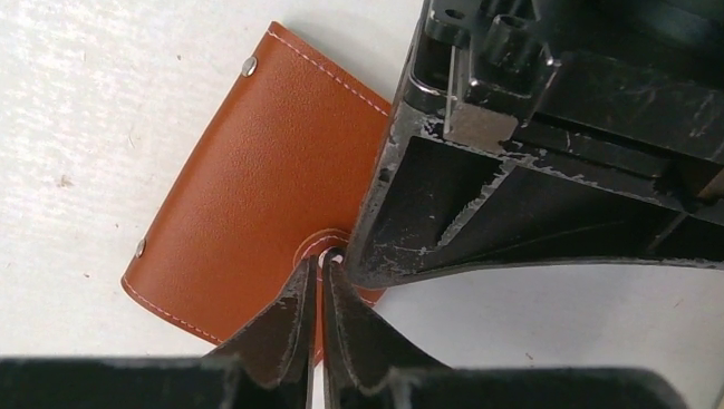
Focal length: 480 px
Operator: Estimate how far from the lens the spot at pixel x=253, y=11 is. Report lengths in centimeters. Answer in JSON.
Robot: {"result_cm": 15.3}
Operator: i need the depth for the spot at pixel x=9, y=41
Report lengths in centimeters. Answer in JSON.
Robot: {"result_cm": 14.5}
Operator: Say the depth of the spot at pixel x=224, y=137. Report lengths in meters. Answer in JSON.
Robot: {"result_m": 0.153}
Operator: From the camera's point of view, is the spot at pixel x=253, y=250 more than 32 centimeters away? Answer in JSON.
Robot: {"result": false}
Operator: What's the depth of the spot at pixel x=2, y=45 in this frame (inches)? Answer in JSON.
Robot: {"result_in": 5.7}
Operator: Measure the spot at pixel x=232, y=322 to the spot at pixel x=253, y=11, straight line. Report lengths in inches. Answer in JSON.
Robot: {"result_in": 4.2}
